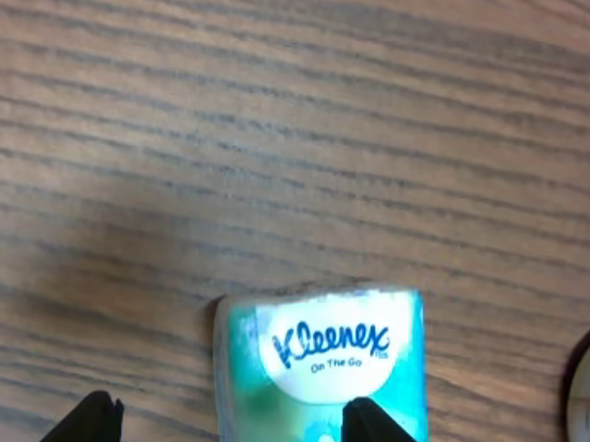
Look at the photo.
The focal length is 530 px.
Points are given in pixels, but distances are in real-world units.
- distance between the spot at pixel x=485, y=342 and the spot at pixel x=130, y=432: 0.11 metres
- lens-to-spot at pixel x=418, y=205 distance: 0.17 metres
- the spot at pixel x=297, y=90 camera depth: 0.16 metres
